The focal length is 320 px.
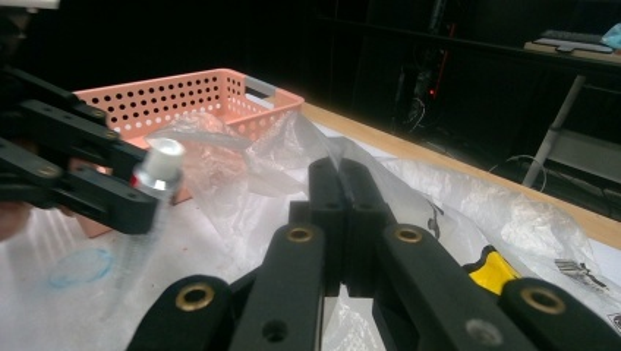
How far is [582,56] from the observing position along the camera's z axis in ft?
2.868

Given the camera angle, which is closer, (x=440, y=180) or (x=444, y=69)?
(x=440, y=180)

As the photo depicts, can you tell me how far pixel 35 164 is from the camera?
5.64 inches

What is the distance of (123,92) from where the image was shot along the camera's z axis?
1.476ft

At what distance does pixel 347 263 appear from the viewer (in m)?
0.080

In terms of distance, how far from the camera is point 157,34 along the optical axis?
0.972m

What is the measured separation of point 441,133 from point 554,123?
62.4cm

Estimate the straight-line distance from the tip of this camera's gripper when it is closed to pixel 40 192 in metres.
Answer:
0.132

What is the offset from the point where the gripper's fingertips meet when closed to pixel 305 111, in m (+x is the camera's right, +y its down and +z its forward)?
(-0.018, -0.134, 0.530)

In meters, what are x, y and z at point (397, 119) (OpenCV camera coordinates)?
(0.522, -0.334, 1.895)

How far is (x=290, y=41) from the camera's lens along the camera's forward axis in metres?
1.372

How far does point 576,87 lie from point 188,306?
166.1 centimetres

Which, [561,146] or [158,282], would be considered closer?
[158,282]

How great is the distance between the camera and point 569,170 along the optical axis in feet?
4.638

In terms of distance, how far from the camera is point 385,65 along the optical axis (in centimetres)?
162.9

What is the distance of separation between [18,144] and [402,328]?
0.213 metres

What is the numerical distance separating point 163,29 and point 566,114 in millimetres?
1569

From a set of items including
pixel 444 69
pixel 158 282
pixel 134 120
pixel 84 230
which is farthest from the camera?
pixel 444 69

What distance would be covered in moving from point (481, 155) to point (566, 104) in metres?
0.479

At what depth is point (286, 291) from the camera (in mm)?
55

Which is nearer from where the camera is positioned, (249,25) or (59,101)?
(59,101)

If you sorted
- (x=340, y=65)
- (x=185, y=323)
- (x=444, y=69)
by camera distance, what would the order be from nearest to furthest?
(x=185, y=323)
(x=340, y=65)
(x=444, y=69)

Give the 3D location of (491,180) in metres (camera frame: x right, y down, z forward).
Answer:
(0.257, 0.008, 0.449)

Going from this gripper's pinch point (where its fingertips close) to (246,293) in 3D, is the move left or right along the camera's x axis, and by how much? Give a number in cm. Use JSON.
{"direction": "left", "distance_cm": 2.2}

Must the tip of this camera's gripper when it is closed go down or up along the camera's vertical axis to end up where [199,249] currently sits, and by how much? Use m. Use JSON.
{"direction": "down", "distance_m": 0.064}

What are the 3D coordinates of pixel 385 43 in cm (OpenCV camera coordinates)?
(37.7, -65.6, 157.4)
